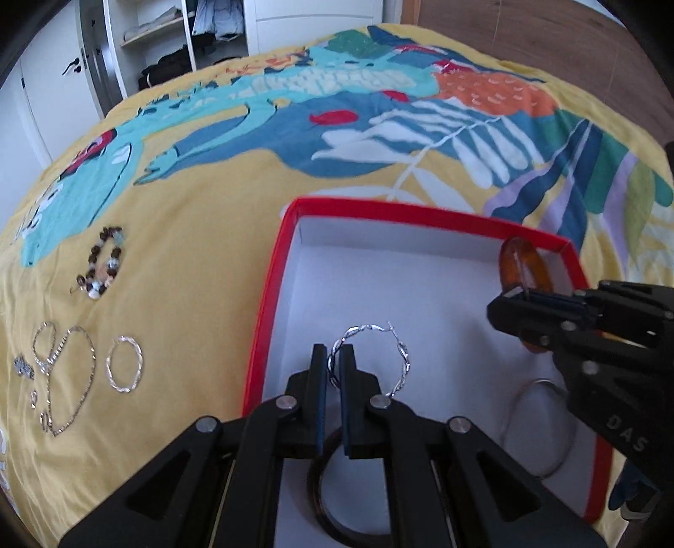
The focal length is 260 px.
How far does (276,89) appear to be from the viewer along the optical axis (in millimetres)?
352

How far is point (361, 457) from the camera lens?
67 millimetres

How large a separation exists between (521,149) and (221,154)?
1.239 feet

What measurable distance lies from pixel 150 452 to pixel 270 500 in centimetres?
11.7

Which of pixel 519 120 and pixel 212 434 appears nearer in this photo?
pixel 212 434

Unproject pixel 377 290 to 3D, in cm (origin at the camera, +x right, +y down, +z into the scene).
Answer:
(2.6, 0.4, 15.3)

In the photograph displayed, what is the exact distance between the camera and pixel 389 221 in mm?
146

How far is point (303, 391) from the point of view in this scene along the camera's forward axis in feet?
0.29

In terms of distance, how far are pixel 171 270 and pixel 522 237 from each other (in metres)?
0.25

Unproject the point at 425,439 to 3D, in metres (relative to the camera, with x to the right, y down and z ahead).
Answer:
(0.028, 0.047, 0.064)

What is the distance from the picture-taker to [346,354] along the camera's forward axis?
0.359ft

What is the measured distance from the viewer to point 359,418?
0.07 metres

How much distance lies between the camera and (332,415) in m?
0.12

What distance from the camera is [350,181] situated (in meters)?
0.20

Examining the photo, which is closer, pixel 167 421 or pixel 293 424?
pixel 293 424

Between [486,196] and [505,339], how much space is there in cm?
13.6

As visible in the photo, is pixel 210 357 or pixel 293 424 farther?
pixel 210 357

